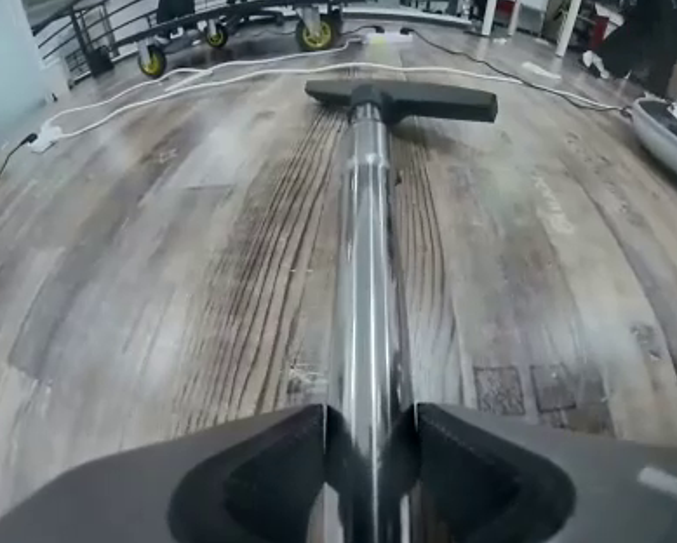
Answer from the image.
From the lens, the smooth chrome wand at pixel (368,263) is about 121 millimeters away.
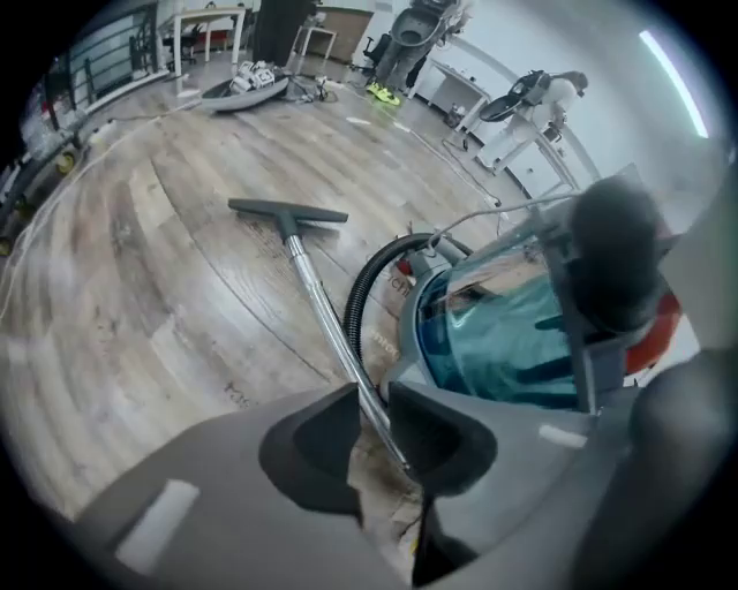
From the lens, the wand at pixel (316,301) is about 283 millimeters away.
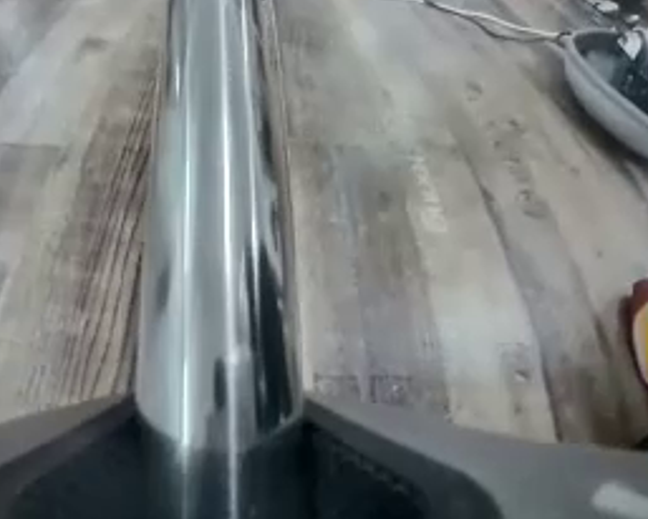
From the lens, pixel (124,260) is about 238 millimeters away.
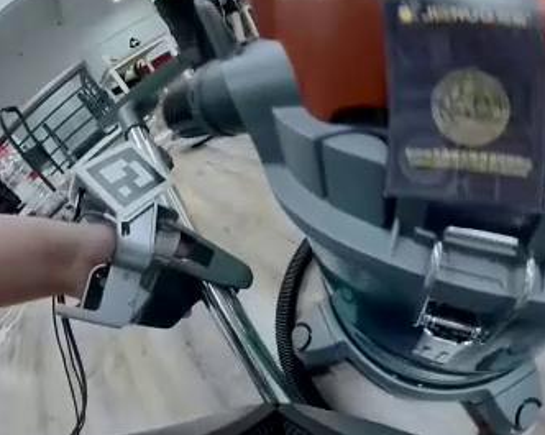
From the lens, the vacuum at pixel (465,87) is about 65 millimeters away.
